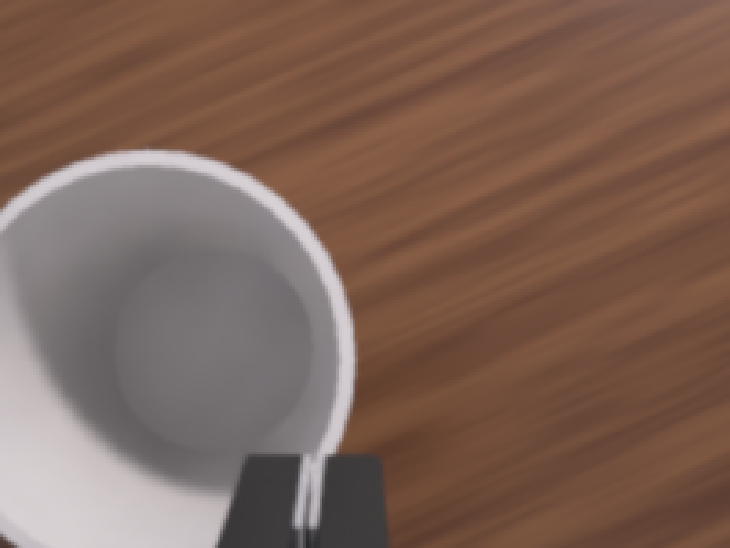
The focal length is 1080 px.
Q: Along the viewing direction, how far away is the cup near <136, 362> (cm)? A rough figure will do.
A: The depth is 30 cm.
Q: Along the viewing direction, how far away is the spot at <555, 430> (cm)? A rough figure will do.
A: The depth is 30 cm.
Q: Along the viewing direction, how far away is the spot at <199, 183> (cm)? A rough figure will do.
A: The depth is 24 cm.
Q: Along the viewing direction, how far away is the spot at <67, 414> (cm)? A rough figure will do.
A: The depth is 27 cm.
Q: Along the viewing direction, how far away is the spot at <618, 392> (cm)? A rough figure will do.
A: The depth is 30 cm.
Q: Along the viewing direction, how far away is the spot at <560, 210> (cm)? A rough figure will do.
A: The depth is 30 cm.
